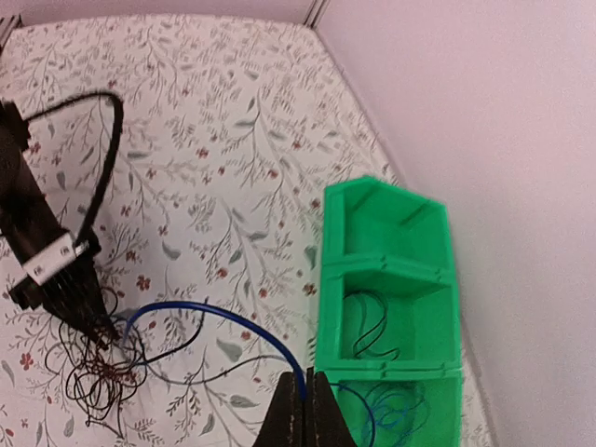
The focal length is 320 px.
### From the camera, how far is the point at (575, 248)?
A. 149 mm B. 303 mm
B. 303 mm

### Camera-to-point at (510, 217) range?
A. 226 mm B. 131 mm C. 390 mm
C. 390 mm

### Estimate how far the point at (163, 154) lies from the point at (555, 237) in the physical scene.
A. 1041 mm B. 544 mm C. 285 mm
B. 544 mm

